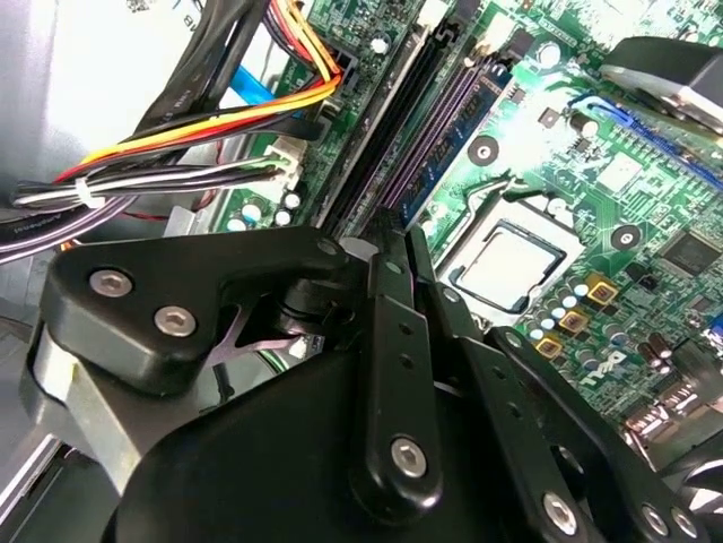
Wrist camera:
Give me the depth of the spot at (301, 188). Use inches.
7.0

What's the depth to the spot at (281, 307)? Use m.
0.116

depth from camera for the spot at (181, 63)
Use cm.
11.1

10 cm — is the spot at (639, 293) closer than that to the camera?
no

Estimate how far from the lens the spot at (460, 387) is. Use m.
0.097

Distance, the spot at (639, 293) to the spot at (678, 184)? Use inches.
2.1

